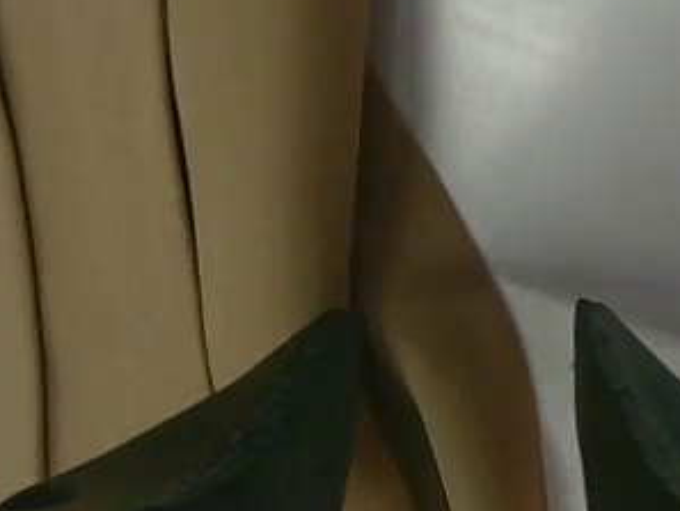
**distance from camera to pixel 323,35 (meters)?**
0.159 meters

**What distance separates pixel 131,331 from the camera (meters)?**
0.208 meters

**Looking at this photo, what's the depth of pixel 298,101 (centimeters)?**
16.6 centimeters

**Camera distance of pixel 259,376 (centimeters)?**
11.5 centimeters

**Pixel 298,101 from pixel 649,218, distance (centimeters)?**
6.6 centimeters

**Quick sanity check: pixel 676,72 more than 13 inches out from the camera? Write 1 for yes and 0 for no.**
0

